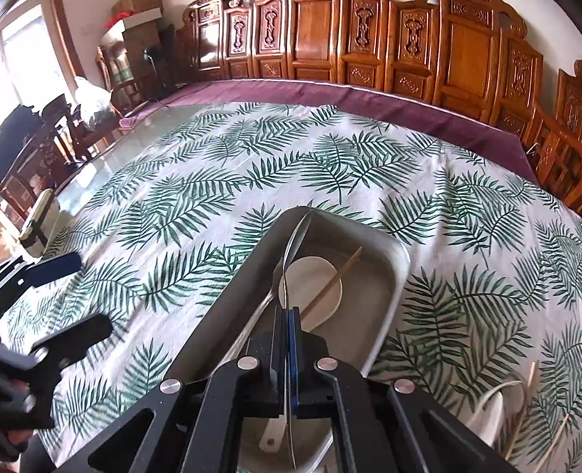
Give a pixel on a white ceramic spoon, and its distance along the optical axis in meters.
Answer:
(312, 285), 0.212 meters

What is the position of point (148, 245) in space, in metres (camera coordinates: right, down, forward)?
(-0.193, 0.009, 0.295)

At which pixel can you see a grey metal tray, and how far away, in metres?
(388,265), 0.207 metres

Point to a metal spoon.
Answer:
[294, 249]

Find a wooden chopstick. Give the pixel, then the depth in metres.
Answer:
[344, 271], 0.218 metres

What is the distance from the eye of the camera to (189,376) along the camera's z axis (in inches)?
6.32

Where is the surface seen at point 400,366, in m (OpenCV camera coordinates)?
(0.096, 0.111, 0.176)

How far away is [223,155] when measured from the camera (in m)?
0.411

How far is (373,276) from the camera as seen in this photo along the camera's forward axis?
0.226 m

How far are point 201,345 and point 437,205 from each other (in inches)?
12.39

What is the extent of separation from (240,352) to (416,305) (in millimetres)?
170

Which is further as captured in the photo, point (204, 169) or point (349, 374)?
point (204, 169)

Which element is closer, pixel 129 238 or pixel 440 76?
pixel 129 238

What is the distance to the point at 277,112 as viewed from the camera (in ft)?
1.667

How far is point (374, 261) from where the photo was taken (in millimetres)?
217

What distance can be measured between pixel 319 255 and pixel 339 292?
4.6 cm

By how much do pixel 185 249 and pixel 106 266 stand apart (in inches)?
5.49

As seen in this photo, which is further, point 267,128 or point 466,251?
point 267,128

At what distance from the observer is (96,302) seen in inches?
9.61

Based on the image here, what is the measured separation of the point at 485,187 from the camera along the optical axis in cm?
30.8

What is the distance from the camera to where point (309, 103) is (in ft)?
2.619
